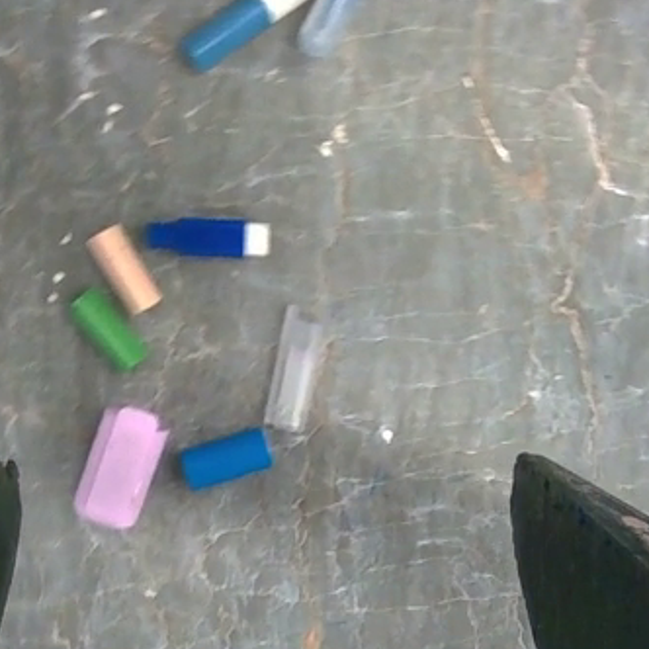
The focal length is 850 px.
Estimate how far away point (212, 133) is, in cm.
29.3
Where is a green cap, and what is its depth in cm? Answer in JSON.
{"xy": [96, 315], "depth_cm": 28.9}
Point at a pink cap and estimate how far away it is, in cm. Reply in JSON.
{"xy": [129, 438], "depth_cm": 29.0}
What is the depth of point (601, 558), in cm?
10.8
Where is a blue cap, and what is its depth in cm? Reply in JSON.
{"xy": [239, 22], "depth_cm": 27.8}
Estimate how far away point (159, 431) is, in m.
0.296
